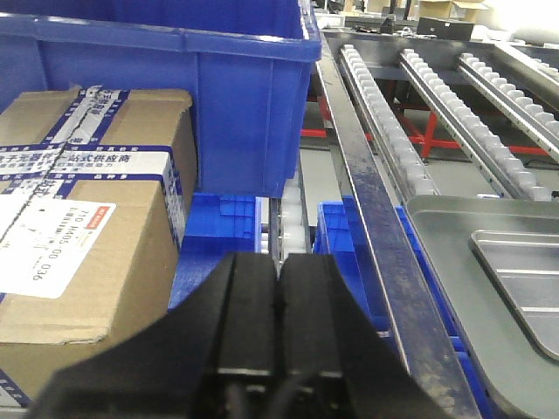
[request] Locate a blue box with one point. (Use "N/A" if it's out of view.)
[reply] (249,122)
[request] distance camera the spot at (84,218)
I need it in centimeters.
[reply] 25.2 cm
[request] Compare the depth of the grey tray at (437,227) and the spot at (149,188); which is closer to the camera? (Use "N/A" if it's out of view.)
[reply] The spot at (149,188)
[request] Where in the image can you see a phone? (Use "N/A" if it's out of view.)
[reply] N/A
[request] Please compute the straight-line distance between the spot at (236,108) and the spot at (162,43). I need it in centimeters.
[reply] 8.4 cm
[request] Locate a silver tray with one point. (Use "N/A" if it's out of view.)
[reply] (524,279)
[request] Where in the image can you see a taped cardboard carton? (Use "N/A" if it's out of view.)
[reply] (88,219)
